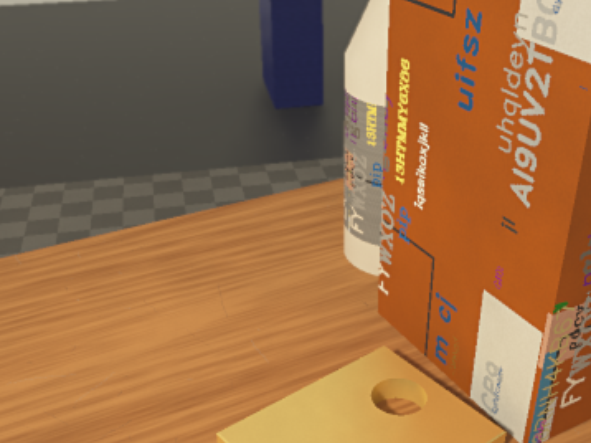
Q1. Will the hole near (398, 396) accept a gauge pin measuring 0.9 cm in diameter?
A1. Yes

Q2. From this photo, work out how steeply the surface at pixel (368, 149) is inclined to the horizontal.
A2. 90 deg

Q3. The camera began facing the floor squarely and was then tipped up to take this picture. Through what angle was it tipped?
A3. 61 deg

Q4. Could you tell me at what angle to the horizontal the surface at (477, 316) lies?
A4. 90 deg

